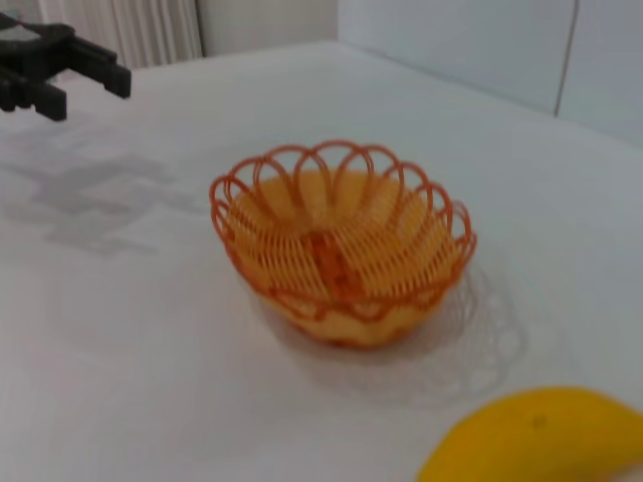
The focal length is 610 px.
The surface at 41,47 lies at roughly 0.385 metres from the camera.
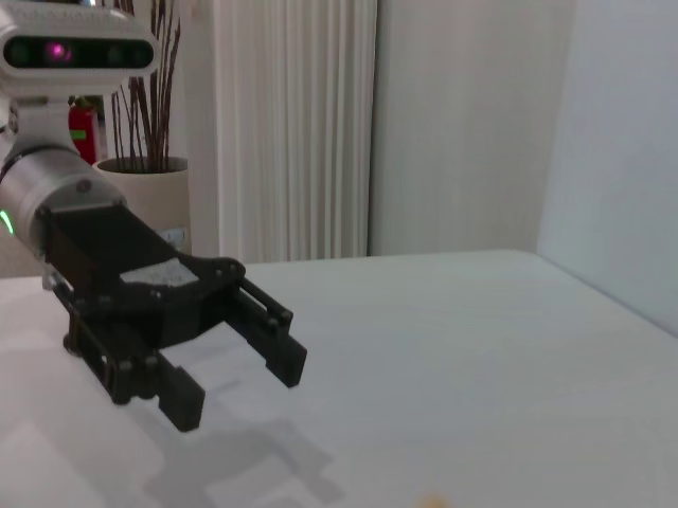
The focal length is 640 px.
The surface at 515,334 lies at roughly 0.539 metres from the camera.
